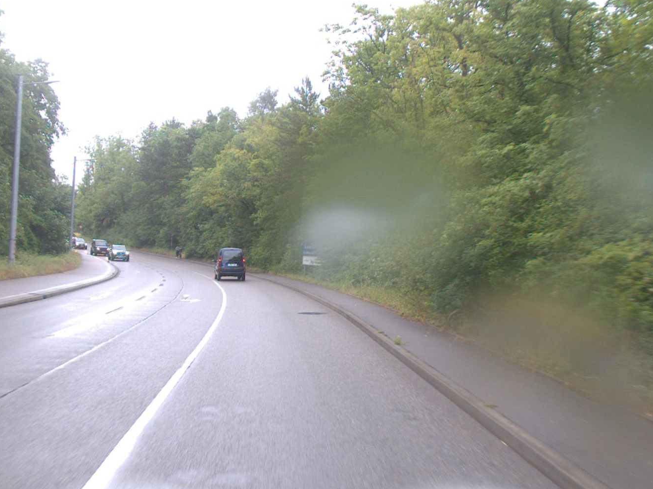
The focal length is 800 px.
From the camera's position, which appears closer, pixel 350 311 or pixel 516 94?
pixel 516 94

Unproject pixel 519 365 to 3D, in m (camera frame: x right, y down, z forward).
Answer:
(2.55, 1.53, 10.66)

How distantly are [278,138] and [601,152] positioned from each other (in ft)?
146

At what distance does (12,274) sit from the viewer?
33.1 metres

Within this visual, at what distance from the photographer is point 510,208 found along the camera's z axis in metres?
15.0

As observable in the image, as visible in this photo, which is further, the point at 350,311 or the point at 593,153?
the point at 350,311

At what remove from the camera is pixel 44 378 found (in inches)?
380

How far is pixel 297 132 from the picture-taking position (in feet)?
173

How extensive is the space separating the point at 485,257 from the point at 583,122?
440 cm

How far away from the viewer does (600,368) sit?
9567 millimetres

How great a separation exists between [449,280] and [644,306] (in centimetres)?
763

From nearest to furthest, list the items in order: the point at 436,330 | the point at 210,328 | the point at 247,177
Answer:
the point at 436,330 < the point at 210,328 < the point at 247,177

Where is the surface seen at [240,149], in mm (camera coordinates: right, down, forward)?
(-7072, -7476, 65713)

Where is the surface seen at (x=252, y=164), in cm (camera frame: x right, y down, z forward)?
(-519, -535, 5583)

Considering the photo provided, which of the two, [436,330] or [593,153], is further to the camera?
[436,330]

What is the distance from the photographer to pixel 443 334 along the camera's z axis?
15.0 m

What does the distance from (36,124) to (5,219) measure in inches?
918

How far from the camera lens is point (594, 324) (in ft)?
31.0

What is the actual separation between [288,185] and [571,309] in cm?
4336

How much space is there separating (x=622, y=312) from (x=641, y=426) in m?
2.54

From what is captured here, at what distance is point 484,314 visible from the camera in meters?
16.0

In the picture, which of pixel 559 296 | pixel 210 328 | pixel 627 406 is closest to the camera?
pixel 627 406

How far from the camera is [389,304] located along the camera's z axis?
22.9 meters
